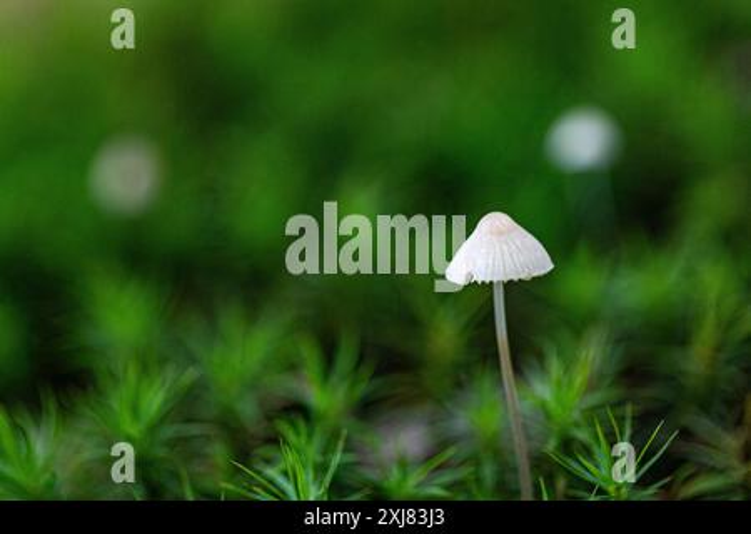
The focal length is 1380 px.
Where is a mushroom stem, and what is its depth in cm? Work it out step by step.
Position in the image: (511, 394)
Edges: (494, 282), (528, 499)
Span in the image = sqrt((528 - 494)^2 + (499 - 282)^2) = 220 px
True span ≈ 3.0 cm
Distance = focal length * true span / span in the image = 1380 * 3.0 / 220 = 18.8 cm
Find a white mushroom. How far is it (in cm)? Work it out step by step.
Position in the image: (503, 266)
Edges: (493, 212), (523, 499)
Span in the image = sqrt((523 - 493)^2 + (499 - 212)^2) = 289 px
True span ≈ 4.0 cm
Distance = focal length * true span / span in the image = 1380 * 4.0 / 289 = 19.1 cm
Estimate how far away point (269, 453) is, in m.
0.223
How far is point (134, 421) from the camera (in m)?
0.219
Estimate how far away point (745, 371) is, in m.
0.228
